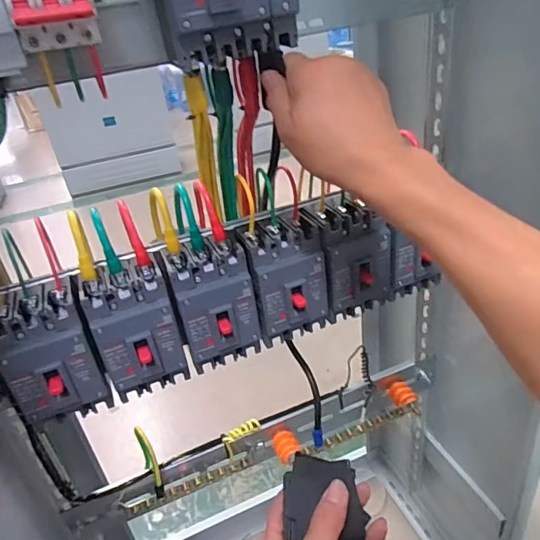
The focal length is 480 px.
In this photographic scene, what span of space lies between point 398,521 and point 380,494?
6.2cm

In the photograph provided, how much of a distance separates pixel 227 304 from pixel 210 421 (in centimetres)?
88.5

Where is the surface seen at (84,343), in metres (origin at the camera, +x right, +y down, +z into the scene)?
(-0.168, 0.066, 0.430)

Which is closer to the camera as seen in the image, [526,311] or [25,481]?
[526,311]

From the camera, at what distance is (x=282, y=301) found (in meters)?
0.494

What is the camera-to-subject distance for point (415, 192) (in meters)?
0.322

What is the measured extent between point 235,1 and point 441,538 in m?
0.973

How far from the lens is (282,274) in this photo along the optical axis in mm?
481

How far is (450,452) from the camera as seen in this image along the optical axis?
2.590 ft

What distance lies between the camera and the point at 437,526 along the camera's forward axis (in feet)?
3.030

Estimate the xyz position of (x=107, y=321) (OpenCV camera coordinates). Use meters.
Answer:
(-0.148, 0.047, 0.434)

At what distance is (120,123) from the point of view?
2.567 m

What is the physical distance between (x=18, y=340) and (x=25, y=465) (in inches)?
8.27

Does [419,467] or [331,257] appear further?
[419,467]

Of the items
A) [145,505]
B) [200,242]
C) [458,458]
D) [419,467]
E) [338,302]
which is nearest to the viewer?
[200,242]

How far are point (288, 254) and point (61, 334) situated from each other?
8.85 inches

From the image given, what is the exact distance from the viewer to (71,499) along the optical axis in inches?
22.90

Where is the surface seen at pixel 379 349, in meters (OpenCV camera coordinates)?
(0.210, 0.153, 0.914)

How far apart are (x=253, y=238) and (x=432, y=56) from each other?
0.921 feet

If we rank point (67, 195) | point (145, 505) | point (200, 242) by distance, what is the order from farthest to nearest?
1. point (67, 195)
2. point (145, 505)
3. point (200, 242)

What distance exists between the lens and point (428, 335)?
723mm

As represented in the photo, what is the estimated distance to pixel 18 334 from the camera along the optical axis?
41.8cm

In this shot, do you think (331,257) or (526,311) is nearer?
(526,311)
